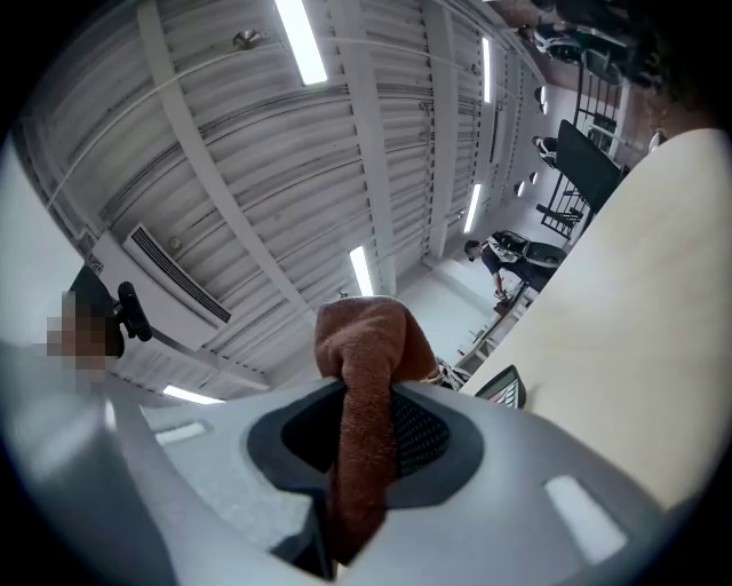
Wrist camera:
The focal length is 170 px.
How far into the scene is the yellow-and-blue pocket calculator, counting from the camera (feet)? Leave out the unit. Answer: Not in view
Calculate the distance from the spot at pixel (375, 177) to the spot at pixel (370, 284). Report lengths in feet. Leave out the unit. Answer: 5.0
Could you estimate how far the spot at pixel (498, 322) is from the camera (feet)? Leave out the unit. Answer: 5.5
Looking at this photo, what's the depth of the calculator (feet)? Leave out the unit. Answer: 0.8
